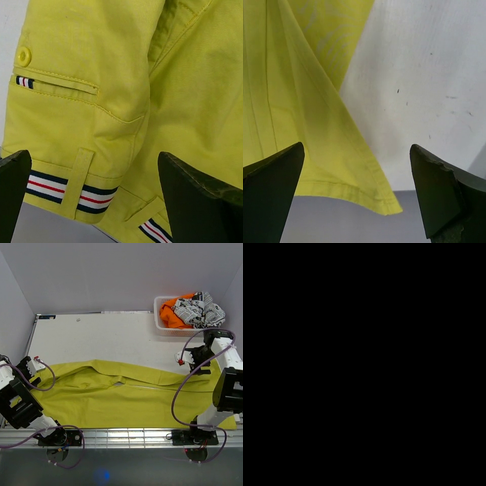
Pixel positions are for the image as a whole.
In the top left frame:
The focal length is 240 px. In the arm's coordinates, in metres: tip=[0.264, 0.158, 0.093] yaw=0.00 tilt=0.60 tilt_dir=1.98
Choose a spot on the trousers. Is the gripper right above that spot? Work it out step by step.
Trousers: pixel (184, 93)
Spot straight below the gripper: (104, 141)
Offset right in the picture: about 0.054 m
Offset up in the picture: about 0.034 m
Picture right, in the arm's axes = (cos(yaw), sin(yaw)) = (cos(0.00), sin(0.00)) = (1.000, 0.000)
Picture up, in the arm's axes = (-sin(yaw), cos(yaw)) = (0.000, 1.000)
Move = offset right * picture right + offset up * picture up = 0.054 * (1.000, 0.000) + 0.034 * (0.000, 1.000) = (0.054, 0.034) m
New position = tip + move = (0.264, 0.158) + (0.054, 0.034) = (0.318, 0.192) m
Distance to move = sqrt(0.054^2 + 0.034^2) = 0.064 m
Lined up (within 0.02 m)? 0.064 >= 0.02, so no
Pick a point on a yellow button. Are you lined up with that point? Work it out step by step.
Yellow button: pixel (23, 56)
Spot straight below the gripper: (104, 141)
Offset right in the picture: about -0.071 m
Offset up in the picture: about 0.059 m
Picture right, in the arm's axes = (cos(yaw), sin(yaw)) = (cos(0.00), sin(0.00)) = (1.000, 0.000)
Picture up, in the arm's axes = (-sin(yaw), cos(yaw)) = (0.000, 1.000)
Move = offset right * picture right + offset up * picture up = -0.071 * (1.000, 0.000) + 0.059 * (0.000, 1.000) = (-0.071, 0.059) m
New position = tip + move = (0.264, 0.158) + (-0.071, 0.059) = (0.193, 0.217) m
Distance to move = sqrt((-0.071)^2 + 0.059^2) = 0.092 m
Lined up (within 0.02 m)? 0.092 >= 0.02, so no
